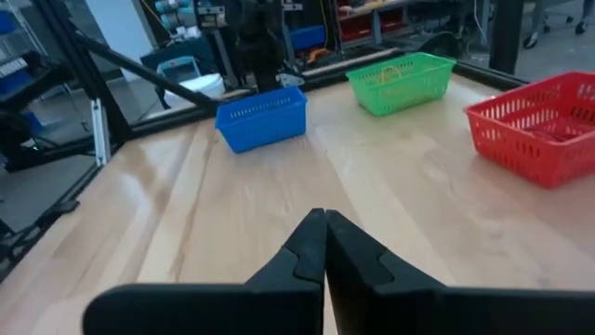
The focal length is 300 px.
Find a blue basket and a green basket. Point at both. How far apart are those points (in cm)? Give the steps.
Blue basket: at (261, 119), depth ≈ 48.2 cm
Green basket: at (403, 82), depth ≈ 46.8 cm
Gap in the image plane ≈ 23.0 cm
Depth gap = 48.2 − 46.8 = 1.4 cm
Straight-line distance = √(gap in the image plane² + depth gap²) = √(23.0² + 1.4²) = 23.0 cm
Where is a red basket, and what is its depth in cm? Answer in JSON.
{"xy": [532, 136], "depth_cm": 26.6}
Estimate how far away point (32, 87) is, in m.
0.65
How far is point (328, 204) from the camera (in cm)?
33.8
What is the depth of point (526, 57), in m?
2.82
